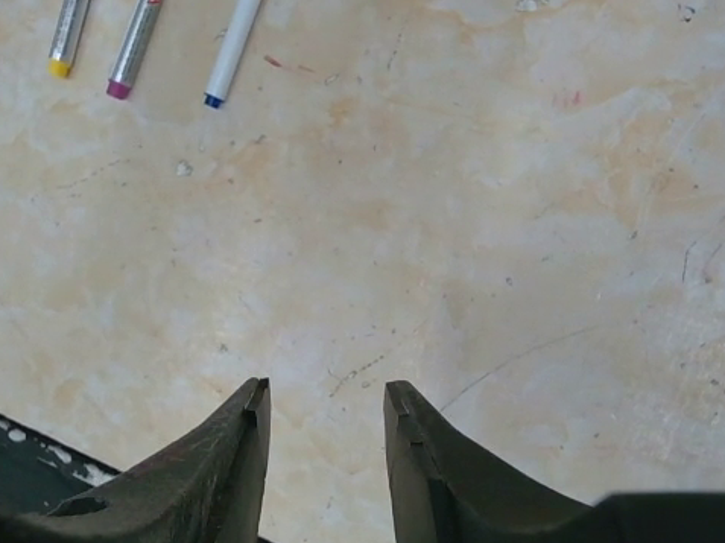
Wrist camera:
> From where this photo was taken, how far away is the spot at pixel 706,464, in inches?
about 9.0 in
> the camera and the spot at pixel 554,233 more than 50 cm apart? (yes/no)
no
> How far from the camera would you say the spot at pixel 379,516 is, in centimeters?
about 26.9 cm
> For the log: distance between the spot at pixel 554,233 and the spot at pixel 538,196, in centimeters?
about 1.6 cm
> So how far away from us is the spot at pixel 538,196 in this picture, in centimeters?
about 24.5 cm
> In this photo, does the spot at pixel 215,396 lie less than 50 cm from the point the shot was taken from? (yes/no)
yes
